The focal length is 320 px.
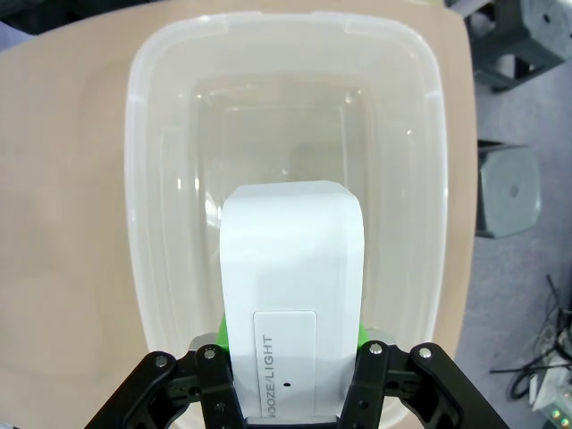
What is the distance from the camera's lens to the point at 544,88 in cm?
115.8

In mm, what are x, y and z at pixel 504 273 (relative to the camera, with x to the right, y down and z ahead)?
(1029, 249, 1289)

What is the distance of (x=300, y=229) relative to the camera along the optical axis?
9.4cm

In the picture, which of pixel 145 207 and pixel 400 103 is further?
pixel 400 103

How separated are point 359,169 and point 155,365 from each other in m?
0.25

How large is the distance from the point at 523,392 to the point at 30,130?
98.15 inches

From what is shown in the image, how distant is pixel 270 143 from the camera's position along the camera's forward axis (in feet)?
0.96

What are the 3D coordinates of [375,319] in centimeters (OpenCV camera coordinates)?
(9.0, 10.0, 31.3)

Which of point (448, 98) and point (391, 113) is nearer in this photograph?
point (391, 113)

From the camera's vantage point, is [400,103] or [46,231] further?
[46,231]

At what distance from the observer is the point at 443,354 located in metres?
0.10

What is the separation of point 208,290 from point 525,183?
956mm

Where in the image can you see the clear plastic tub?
(144, 224)

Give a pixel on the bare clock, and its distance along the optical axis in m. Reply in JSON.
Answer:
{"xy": [292, 296], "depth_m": 0.098}

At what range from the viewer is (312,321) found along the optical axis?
0.10 m

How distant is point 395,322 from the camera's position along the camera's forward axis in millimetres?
272

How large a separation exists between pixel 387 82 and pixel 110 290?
333 mm

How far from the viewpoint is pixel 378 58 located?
8.10 inches

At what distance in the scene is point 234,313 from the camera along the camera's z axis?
9.9 cm
